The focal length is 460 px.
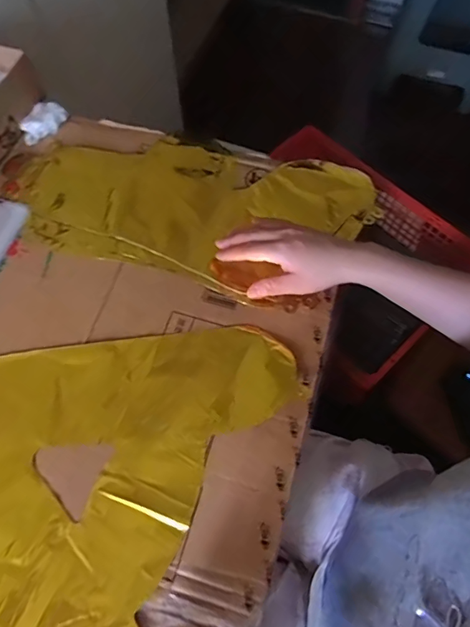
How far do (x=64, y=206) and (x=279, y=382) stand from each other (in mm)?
337

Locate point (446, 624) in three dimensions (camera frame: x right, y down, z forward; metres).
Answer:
(0.122, 0.180, 0.266)

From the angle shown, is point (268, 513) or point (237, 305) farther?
point (237, 305)

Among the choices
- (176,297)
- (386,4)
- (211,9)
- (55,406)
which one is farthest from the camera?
(386,4)

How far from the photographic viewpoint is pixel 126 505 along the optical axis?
42.4cm

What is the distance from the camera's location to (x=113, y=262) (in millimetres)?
531

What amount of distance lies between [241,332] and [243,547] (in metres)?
0.209

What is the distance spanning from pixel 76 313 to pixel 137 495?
20.5 cm

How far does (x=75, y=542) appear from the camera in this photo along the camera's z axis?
16.31 inches

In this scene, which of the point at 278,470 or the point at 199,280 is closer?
the point at 278,470

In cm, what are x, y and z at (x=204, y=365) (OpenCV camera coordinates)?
(-3.2, 5.5, 48.3)

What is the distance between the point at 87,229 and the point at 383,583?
18.49 inches

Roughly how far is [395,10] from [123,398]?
2226mm

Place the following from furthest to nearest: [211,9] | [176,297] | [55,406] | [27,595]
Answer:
1. [211,9]
2. [176,297]
3. [55,406]
4. [27,595]

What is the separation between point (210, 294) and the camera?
520 millimetres

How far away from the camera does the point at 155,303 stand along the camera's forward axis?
511 mm

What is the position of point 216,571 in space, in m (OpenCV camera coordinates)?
(-0.016, 0.230, 0.411)

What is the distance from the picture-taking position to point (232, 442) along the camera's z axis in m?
0.455

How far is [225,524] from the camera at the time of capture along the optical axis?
16.76 inches

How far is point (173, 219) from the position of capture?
0.551 metres

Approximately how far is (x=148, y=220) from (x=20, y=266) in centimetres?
15.6

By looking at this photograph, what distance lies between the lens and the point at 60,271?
530 millimetres

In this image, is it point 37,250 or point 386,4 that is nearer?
point 37,250
